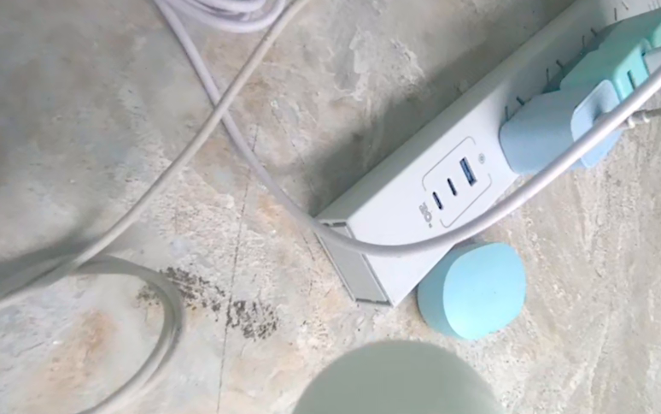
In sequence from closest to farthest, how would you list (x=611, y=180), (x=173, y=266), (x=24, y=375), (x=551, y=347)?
(x=24, y=375)
(x=173, y=266)
(x=551, y=347)
(x=611, y=180)

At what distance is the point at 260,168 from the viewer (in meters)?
0.237

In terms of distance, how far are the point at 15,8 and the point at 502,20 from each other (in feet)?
0.803

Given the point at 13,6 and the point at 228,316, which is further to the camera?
the point at 228,316

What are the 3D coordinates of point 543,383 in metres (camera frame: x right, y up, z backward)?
(0.128, -0.099, -0.328)

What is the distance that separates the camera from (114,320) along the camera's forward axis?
216 mm

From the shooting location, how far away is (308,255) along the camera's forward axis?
0.841 ft

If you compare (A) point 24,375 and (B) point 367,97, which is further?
(B) point 367,97

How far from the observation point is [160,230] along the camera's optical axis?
22.7cm

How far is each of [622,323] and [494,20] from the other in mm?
211

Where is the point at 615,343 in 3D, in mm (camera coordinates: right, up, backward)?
(194, -87, -367)

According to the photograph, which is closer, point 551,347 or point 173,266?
point 173,266

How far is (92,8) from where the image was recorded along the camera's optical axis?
220 mm

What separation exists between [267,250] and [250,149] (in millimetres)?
40

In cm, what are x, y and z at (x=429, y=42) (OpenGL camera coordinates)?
(5.4, 8.1, -30.1)

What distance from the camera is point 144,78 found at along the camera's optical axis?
8.95 inches

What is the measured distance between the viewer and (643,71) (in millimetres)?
270

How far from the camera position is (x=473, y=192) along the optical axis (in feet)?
0.881

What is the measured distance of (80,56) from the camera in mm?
217

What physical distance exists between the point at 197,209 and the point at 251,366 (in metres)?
0.064

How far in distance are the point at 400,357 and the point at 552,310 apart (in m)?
0.275

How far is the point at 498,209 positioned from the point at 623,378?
0.210 metres

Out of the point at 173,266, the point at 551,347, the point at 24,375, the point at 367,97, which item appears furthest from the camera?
the point at 551,347
